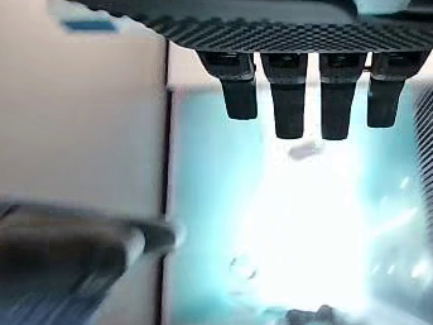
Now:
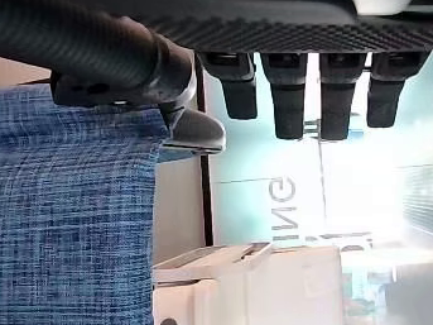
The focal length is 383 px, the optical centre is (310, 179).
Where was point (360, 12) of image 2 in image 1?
on the gripper
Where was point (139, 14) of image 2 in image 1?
on the gripper
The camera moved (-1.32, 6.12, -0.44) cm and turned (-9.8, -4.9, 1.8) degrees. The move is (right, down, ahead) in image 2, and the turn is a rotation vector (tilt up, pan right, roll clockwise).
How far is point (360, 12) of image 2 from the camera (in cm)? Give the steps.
Match in image 1: it moves with the camera, so can't triangulate
Depth ≈ 6.2 cm
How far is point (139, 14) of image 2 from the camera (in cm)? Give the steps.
Match in image 1: it moves with the camera, so can't triangulate
Depth ≈ 5.9 cm
